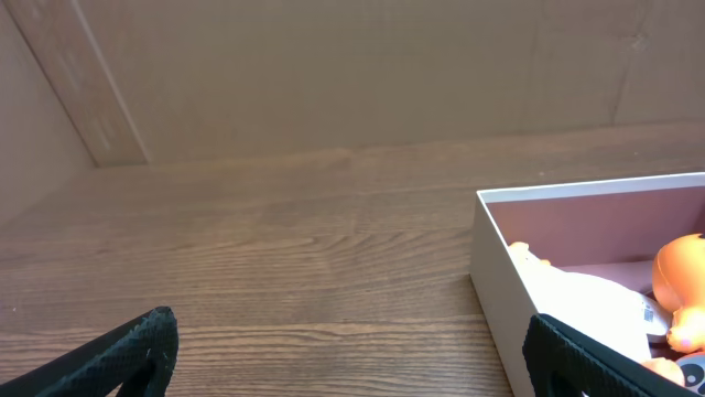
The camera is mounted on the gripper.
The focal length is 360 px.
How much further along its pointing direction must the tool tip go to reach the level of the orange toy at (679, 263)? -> About 132 mm
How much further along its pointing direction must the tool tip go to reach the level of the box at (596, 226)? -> About 192 mm
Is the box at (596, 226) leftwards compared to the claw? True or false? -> False
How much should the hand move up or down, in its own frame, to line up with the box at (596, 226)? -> Down by 82 mm
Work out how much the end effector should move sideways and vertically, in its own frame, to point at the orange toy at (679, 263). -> Right by 227 mm; down by 76 mm
